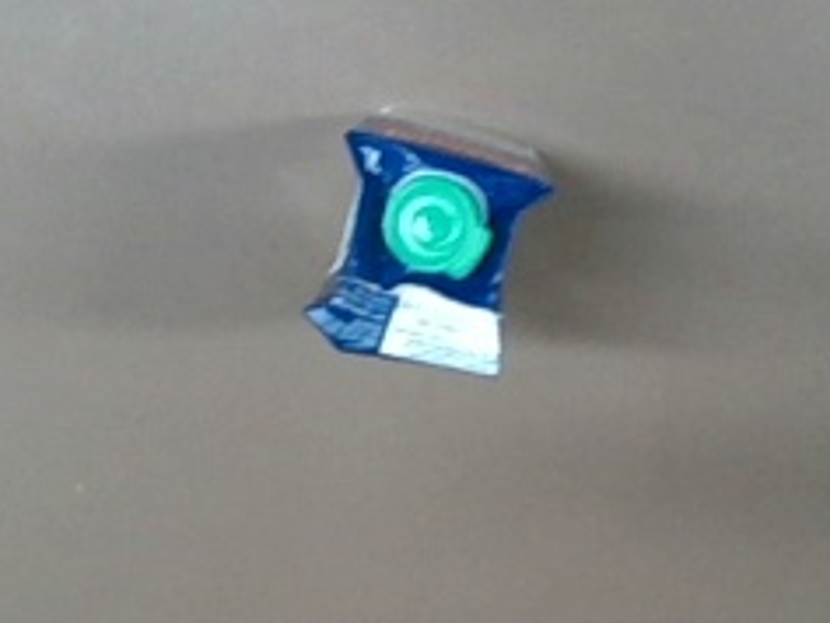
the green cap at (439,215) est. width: 3.3 cm.
